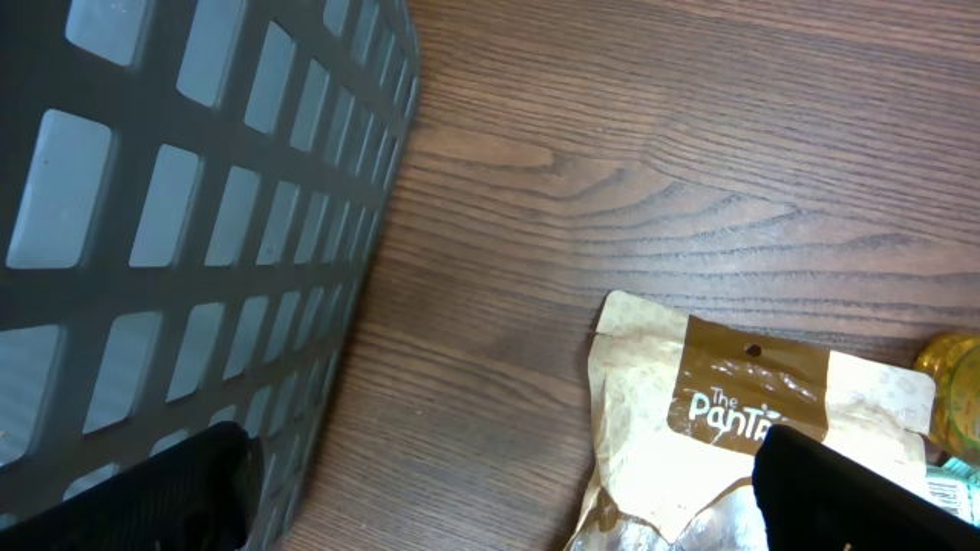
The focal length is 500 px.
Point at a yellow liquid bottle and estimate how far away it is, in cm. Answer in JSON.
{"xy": [947, 360], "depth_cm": 23.1}
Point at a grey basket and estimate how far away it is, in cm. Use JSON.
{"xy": [209, 115], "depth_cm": 11.4}
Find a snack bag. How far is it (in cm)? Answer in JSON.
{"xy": [695, 381], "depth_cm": 24.0}
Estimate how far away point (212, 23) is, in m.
0.105
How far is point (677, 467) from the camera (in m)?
0.234
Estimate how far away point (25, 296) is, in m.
0.085
